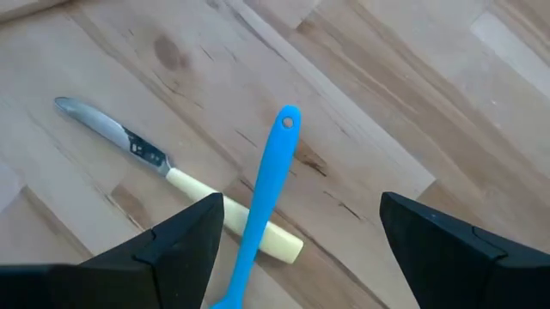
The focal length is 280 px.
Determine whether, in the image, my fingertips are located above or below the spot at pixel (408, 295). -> above
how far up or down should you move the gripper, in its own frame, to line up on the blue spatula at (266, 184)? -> down 0.9 in
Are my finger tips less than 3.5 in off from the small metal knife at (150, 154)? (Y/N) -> N
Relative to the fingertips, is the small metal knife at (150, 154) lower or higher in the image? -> higher
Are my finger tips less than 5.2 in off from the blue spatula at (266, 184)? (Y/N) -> Y
